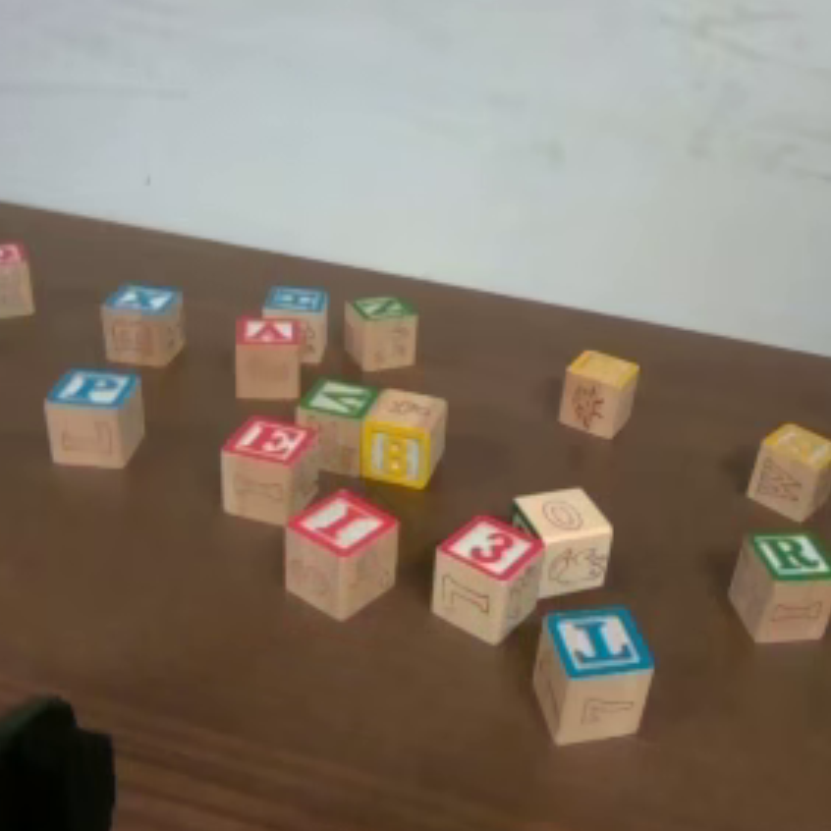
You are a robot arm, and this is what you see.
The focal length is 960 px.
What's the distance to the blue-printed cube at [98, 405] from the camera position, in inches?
Roughly 15.6 inches.
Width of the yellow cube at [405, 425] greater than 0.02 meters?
yes
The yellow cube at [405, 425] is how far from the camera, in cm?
Somewhere near 42.0 centimeters.
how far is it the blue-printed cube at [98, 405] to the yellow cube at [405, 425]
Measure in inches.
The distance is about 5.0 inches.
